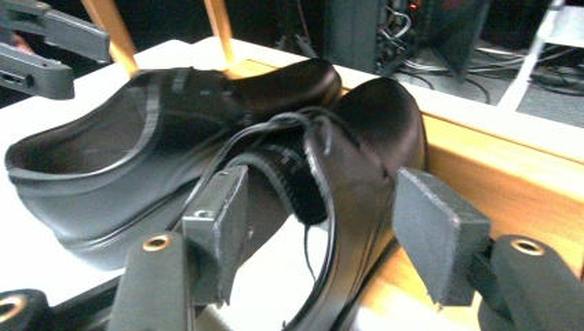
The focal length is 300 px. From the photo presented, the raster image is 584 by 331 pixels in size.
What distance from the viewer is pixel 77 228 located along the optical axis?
194 mm

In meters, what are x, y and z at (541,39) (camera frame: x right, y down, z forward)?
(1.177, -0.591, 1.397)

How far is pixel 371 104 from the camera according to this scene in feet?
0.762

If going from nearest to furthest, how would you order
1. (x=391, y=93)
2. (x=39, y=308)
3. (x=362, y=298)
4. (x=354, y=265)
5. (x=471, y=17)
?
(x=39, y=308), (x=354, y=265), (x=362, y=298), (x=391, y=93), (x=471, y=17)

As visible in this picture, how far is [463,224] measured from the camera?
65 mm

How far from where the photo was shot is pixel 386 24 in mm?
1596

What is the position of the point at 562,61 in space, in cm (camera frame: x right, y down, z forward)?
(158.9, -60.9, 174.5)

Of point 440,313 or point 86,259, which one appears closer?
point 440,313

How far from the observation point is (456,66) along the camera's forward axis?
1568mm

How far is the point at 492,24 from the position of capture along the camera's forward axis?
1911mm

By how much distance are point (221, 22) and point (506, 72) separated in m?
1.977

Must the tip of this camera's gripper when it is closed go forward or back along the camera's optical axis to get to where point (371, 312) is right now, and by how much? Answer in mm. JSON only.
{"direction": "forward", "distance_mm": 69}

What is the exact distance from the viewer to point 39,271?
0.232 meters

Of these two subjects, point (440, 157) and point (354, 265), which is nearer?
point (354, 265)

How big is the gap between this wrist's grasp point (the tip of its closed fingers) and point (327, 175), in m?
0.022

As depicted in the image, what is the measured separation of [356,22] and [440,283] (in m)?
1.561

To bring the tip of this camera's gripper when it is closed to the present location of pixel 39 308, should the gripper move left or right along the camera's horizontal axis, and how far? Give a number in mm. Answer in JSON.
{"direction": "left", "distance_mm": 52}

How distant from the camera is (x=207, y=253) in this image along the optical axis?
68 millimetres

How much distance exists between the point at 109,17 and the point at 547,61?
2304 millimetres

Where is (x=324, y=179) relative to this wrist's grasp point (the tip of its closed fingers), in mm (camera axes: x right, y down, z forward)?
(6, 0, 19)

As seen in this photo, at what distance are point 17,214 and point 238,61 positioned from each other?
0.326 meters

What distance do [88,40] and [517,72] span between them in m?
2.191

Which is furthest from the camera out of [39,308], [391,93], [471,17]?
[471,17]

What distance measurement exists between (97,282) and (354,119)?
8.79 inches

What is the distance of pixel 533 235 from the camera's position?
204 millimetres

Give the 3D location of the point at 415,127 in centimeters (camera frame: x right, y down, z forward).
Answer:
(9.4, -2.8, 22.6)

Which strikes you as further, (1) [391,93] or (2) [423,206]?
(1) [391,93]
